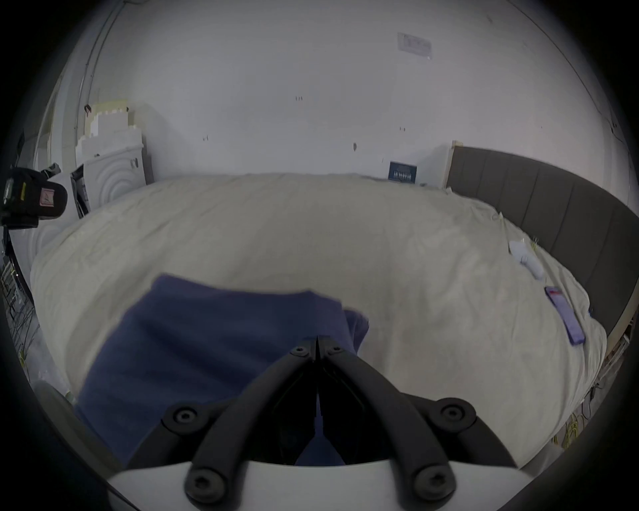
Estimate how far from the lens the surface at (200, 195) is. Use centimetres.
55.2 cm.
For the surface at (356, 150) and the surface at (163, 256), how much farther from the camera is the first (centimetres)?
71.3 cm.
Which one is farther, camera-wise: the surface at (433, 257) or the surface at (272, 199)?
The surface at (272, 199).
How far back from the lens is the surface at (291, 89) (centimetres)?
80.0 cm.
distance from camera to the surface at (174, 252) (centimetres)?
27.6 cm.
